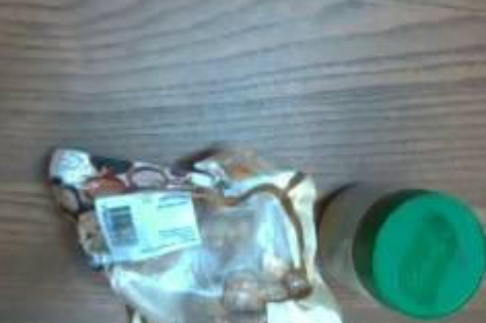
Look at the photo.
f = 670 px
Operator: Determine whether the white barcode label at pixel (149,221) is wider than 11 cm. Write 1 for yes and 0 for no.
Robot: 0
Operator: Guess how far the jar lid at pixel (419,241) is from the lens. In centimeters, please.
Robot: Roughly 34.2 cm.
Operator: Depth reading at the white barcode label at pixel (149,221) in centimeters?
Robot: It's roughly 34.6 cm from the lens.
